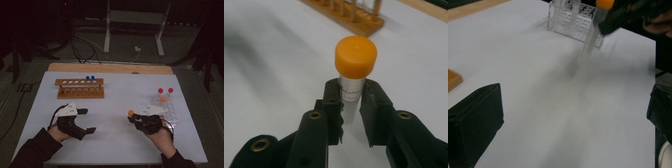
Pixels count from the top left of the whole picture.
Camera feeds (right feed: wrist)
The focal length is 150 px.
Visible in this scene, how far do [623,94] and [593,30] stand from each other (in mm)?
143

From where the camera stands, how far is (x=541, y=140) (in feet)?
0.67

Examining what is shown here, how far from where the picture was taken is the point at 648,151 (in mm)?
217

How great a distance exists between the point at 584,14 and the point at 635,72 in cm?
18.7

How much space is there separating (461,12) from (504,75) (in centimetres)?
32.4

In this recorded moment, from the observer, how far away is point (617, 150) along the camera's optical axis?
21.1 cm

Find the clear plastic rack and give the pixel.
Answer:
[570,17]

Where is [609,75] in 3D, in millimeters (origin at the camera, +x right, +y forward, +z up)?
(105, 324, 17)

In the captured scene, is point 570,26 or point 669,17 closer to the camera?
point 669,17

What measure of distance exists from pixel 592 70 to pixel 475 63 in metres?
0.23

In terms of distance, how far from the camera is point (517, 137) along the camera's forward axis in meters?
0.20

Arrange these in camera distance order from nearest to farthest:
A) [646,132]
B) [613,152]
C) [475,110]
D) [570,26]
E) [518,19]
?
[475,110], [613,152], [646,132], [570,26], [518,19]

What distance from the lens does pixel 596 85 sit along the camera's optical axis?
0.971 ft

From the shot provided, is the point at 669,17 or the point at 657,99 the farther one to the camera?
the point at 669,17

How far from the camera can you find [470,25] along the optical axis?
1.224ft

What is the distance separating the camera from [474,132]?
0.06m

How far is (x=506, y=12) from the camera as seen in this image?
1.492ft

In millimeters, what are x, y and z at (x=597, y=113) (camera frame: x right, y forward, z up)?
(62, 250, -48)
